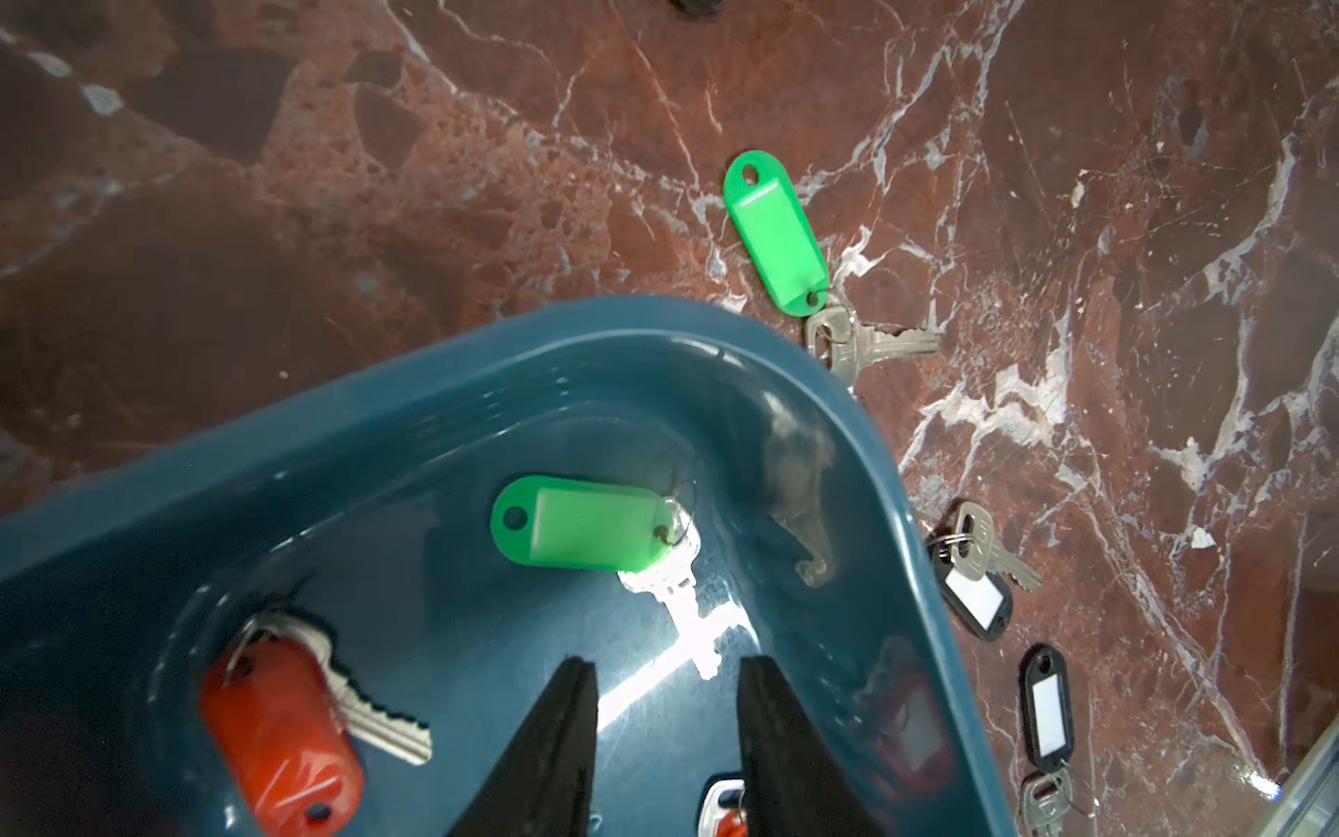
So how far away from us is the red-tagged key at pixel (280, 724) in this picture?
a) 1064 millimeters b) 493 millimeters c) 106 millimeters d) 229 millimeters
c) 106 millimeters
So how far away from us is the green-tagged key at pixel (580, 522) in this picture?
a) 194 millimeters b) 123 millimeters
b) 123 millimeters
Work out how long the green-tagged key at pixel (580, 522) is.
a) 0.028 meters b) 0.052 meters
b) 0.052 meters
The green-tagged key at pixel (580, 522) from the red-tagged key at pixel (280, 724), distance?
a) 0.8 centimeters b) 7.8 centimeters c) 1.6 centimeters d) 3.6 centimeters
b) 7.8 centimeters
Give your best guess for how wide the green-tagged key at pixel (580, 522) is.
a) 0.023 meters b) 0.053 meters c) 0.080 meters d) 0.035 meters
a) 0.023 meters
